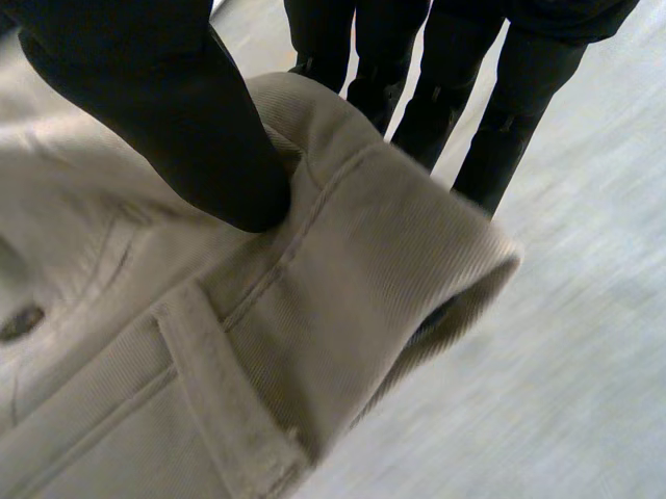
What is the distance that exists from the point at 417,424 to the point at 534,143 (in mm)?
420

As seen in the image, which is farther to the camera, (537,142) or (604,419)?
(537,142)

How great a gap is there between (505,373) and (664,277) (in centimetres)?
22.3

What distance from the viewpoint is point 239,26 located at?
2.656 ft

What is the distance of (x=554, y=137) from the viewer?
57.3 cm

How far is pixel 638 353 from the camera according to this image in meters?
0.48

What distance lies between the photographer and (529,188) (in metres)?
0.57

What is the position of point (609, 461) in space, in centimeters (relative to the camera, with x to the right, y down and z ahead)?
(32.0, 24.6, 46.4)

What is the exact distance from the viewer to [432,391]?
539 mm

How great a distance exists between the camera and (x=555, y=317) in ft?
1.70

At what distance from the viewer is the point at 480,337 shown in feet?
1.77

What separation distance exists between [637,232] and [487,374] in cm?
26.1

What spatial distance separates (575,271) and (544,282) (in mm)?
40

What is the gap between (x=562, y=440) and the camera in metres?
0.48

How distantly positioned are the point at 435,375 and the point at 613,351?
0.21 meters

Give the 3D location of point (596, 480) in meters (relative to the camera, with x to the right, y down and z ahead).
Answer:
(0.305, 0.268, 0.463)

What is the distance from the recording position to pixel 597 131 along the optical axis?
0.56 metres

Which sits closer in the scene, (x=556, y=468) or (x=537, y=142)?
(x=556, y=468)

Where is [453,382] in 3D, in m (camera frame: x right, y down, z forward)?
(0.162, 0.178, 0.534)

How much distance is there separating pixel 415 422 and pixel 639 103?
0.52m
